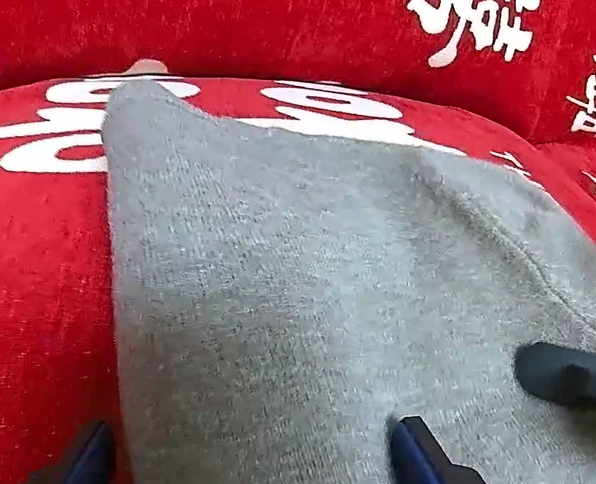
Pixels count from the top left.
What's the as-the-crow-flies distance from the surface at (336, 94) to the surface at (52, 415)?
My estimate is 15.4 in.

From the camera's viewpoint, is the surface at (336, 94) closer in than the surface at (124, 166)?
no

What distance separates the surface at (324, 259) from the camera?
The surface at (324, 259) sits about 5.8 in away.

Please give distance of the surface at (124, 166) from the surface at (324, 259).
That's roughly 3.5 in.

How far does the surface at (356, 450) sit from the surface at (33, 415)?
The distance is about 4.3 in.

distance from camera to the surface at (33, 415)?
4.9 in from the camera.

